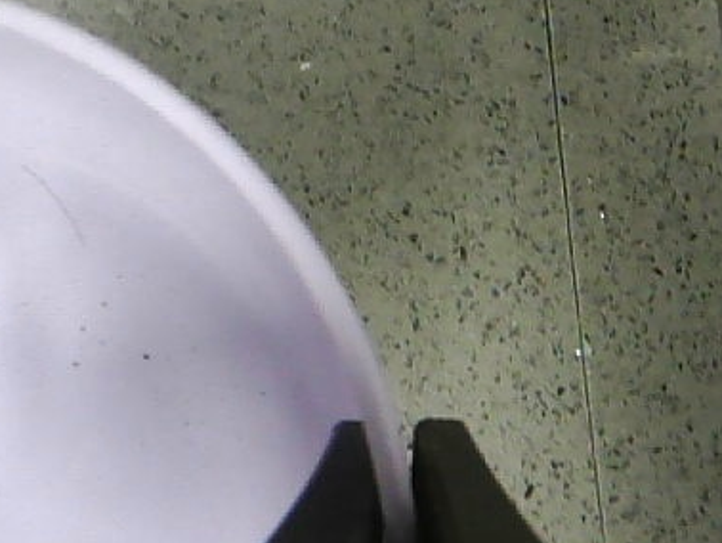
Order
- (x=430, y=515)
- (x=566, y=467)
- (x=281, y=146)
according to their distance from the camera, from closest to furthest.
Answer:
(x=430, y=515)
(x=566, y=467)
(x=281, y=146)

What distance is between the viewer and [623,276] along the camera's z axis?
27.3cm

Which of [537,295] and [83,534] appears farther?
[537,295]

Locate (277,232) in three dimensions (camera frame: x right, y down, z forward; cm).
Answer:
(-1.1, -0.5, 12.4)

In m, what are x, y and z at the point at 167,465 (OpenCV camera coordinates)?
(-0.030, 0.030, 0.149)

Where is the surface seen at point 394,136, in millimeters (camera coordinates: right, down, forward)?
(10, -41, 284)

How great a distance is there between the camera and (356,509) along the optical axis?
0.303 feet

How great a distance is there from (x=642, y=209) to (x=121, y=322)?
179 mm

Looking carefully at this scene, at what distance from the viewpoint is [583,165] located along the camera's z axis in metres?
0.281

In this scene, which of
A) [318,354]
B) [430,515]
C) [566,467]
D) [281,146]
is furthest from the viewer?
[281,146]

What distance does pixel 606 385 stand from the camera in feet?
0.877

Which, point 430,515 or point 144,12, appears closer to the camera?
point 430,515

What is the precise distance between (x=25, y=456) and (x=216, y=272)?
45 mm

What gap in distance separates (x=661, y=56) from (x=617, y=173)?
0.133 feet

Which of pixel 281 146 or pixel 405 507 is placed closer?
pixel 405 507

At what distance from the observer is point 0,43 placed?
0.124 metres

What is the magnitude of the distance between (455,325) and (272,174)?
0.071 m

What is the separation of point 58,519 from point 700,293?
0.192 meters

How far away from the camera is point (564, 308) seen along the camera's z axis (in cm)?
27.2

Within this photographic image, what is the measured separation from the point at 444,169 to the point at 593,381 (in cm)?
7.6

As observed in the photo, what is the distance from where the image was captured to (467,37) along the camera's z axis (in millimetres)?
290

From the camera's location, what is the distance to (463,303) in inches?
10.76

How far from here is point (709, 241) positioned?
0.275 meters
